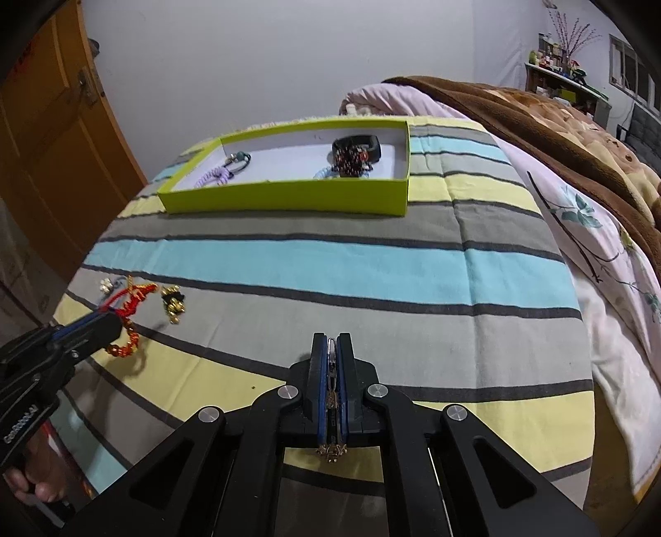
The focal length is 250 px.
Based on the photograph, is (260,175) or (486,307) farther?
(260,175)

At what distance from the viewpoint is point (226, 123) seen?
1045 mm

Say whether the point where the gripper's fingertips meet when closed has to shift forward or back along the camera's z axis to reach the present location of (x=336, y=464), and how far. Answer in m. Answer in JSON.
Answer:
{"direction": "back", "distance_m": 0.030}

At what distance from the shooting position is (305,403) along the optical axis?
0.075 meters

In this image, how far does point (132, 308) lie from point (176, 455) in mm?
112

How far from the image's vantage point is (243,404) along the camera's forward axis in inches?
4.89

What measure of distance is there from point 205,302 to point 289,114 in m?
1.289

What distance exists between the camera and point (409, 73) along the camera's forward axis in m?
1.064

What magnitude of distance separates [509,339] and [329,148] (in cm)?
28.7

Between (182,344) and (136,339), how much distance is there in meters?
0.035

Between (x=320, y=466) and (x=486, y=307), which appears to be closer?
(x=320, y=466)

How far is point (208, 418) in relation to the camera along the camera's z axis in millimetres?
63

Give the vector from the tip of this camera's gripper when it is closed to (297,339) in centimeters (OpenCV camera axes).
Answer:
(-2.0, 0.0, 1.7)

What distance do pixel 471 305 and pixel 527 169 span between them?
33.5 centimetres

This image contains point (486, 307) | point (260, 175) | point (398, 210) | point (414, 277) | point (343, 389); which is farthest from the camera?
point (260, 175)

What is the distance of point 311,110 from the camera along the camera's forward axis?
113.4 cm

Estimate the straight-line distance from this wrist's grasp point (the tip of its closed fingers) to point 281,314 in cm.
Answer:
4.4

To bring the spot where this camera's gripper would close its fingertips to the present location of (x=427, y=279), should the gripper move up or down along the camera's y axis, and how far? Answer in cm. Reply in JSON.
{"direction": "up", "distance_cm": 3.6}

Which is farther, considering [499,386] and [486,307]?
[486,307]

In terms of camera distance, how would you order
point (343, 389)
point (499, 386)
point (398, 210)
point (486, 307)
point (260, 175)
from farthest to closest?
point (260, 175) > point (398, 210) > point (486, 307) > point (499, 386) > point (343, 389)

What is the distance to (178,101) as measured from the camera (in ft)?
2.799

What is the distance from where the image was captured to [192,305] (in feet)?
0.572

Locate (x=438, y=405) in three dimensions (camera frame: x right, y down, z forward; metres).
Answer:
(0.056, 0.065, 0.109)

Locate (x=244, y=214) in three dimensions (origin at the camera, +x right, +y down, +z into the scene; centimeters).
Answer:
(-8.1, -6.2, 23.2)

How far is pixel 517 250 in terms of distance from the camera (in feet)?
0.504

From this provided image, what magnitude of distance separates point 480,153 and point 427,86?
1.333 feet

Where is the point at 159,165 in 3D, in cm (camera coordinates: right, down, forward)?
(-92.0, -60.8, 105.8)
